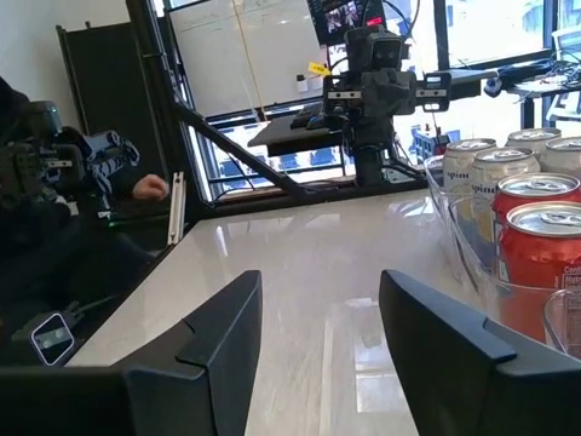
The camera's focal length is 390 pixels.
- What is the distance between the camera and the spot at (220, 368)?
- Maybe 0.064 meters.
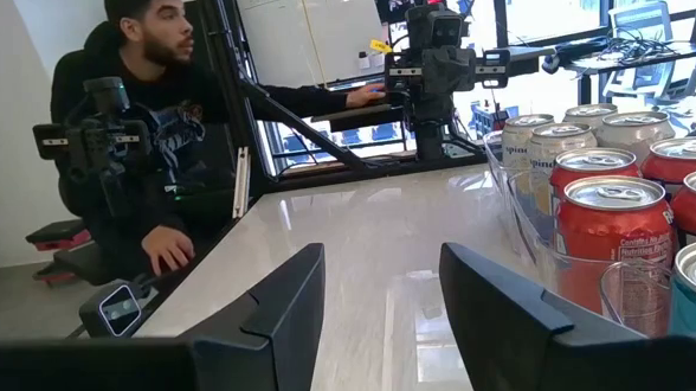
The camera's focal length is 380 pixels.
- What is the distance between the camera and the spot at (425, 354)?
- Maybe 0.309 meters.
